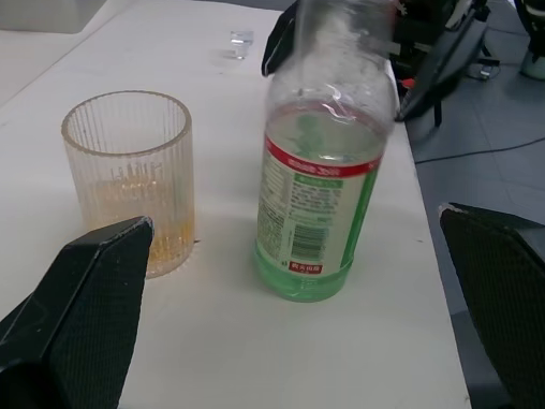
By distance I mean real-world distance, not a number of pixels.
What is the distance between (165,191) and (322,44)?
0.111 m

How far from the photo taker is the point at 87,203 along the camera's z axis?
0.224 metres

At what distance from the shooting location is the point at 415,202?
0.337 metres

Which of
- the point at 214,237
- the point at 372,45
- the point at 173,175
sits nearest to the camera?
the point at 372,45

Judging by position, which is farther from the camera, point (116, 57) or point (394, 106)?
point (116, 57)

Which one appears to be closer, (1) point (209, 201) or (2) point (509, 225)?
(2) point (509, 225)

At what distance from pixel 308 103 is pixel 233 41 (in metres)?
0.361

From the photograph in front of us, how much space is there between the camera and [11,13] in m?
0.502

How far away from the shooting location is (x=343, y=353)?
0.236 metres

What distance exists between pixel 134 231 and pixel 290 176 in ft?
0.409

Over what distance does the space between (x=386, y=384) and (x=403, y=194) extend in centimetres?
16.2

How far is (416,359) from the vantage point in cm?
23.8

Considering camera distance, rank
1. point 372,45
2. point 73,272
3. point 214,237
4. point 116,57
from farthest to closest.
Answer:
1. point 116,57
2. point 214,237
3. point 372,45
4. point 73,272

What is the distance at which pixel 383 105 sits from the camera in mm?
192

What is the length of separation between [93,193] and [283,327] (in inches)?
5.05

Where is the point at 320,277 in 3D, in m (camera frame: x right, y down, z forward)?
(0.027, 0.041, 0.244)

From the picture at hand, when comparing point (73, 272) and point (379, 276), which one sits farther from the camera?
point (379, 276)

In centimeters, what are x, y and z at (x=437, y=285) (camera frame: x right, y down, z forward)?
(10.6, 5.2, 27.7)

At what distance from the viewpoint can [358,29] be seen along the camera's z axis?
0.173 m

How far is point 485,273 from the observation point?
0.271 feet

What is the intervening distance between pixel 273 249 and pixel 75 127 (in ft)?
0.417

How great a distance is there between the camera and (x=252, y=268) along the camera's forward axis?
0.276 meters

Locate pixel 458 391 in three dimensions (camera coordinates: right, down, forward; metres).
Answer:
(0.097, 0.097, 0.226)
